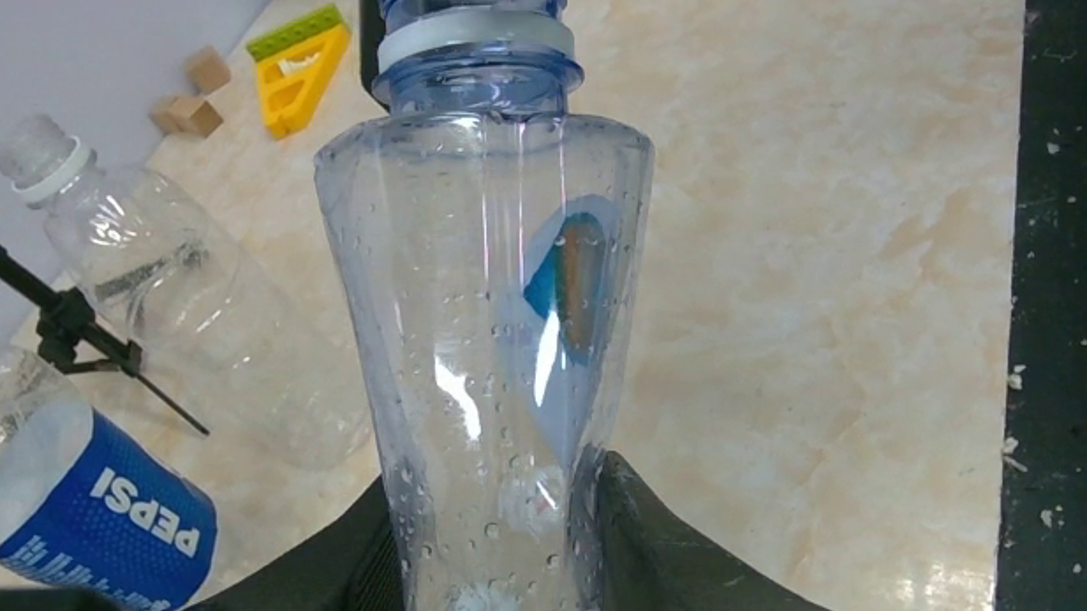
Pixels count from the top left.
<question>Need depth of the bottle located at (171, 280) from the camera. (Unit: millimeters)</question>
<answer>about 313 mm</answer>
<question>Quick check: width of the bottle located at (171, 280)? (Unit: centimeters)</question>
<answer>about 5.9 cm</answer>
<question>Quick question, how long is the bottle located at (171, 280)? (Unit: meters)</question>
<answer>about 0.212 m</answer>
